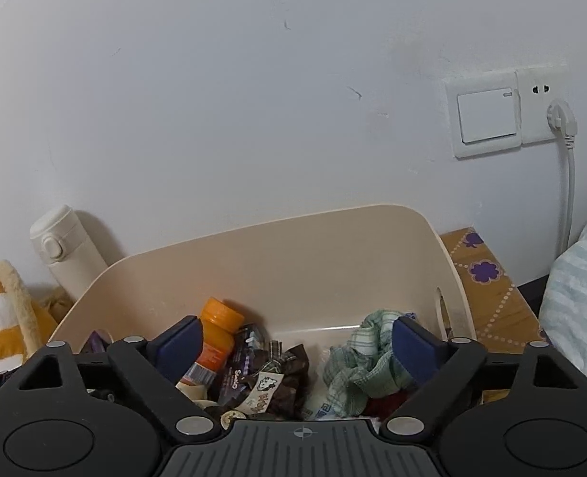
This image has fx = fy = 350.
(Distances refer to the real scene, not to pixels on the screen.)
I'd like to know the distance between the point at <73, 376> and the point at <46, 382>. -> 0.6 in
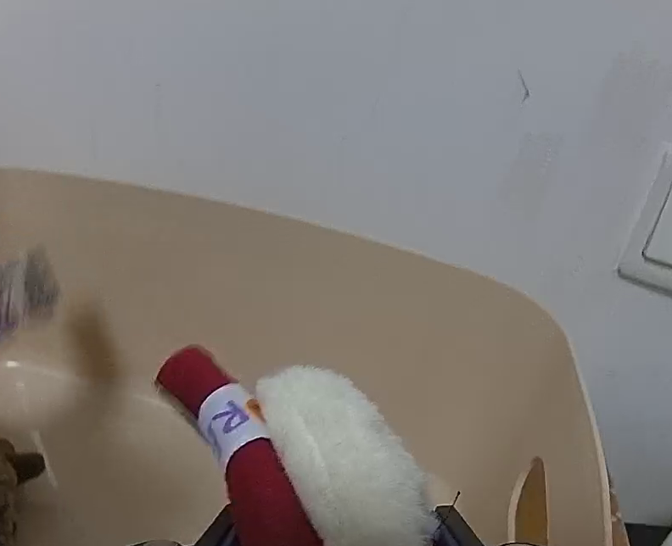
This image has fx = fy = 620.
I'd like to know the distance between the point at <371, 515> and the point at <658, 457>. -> 16.2 in
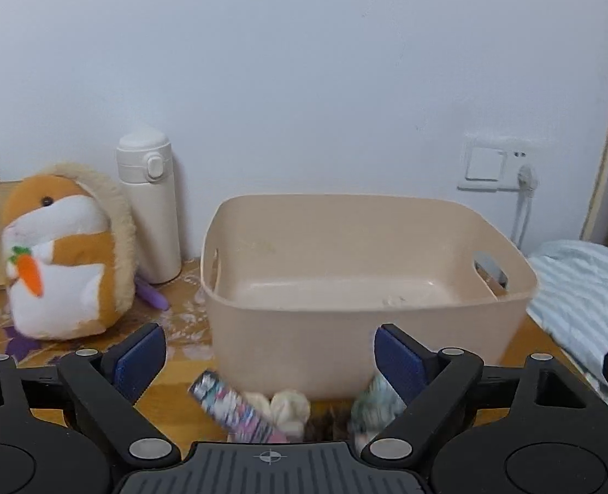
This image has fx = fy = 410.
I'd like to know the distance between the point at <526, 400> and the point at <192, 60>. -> 18.5 in
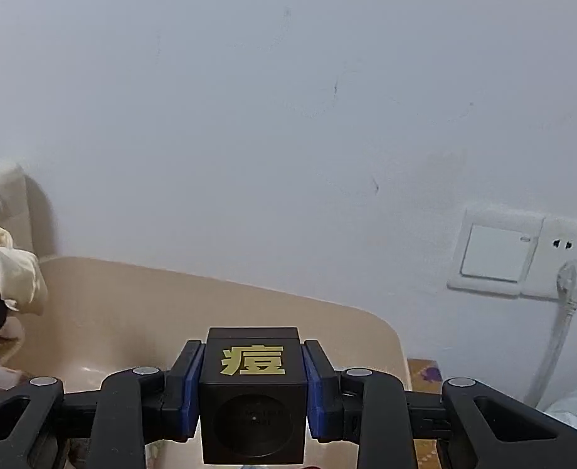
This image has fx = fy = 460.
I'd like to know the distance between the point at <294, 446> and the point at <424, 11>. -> 14.4 in
